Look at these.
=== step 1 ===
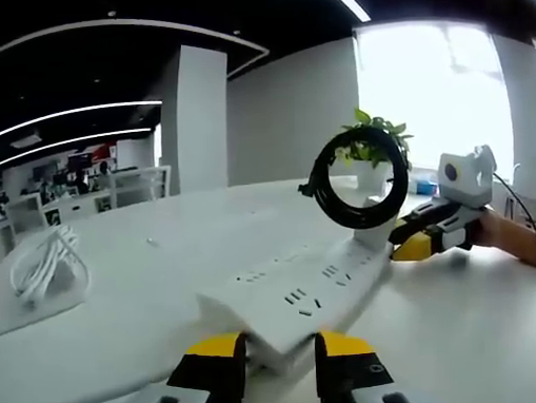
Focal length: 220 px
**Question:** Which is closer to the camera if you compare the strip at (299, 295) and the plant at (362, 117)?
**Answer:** the strip

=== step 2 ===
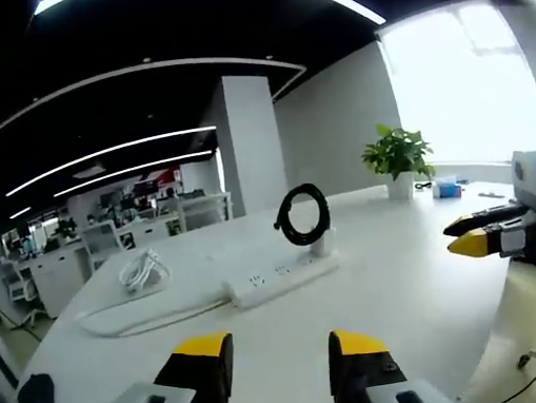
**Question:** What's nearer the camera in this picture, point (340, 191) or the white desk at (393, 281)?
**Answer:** the white desk at (393, 281)

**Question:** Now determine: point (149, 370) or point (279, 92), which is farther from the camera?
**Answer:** point (279, 92)

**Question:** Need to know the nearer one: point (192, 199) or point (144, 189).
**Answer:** point (192, 199)

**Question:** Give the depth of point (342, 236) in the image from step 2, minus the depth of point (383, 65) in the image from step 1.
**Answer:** -139.1 cm

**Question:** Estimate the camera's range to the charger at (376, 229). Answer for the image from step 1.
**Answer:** 20.3 cm

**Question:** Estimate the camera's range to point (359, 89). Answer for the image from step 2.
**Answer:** 242.7 cm

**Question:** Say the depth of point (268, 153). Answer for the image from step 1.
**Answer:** 316.7 cm

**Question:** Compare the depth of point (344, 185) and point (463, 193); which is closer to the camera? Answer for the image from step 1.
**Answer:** point (463, 193)

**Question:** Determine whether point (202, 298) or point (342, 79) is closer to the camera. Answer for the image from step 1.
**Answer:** point (202, 298)

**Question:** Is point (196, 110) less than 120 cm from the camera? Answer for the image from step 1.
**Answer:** no

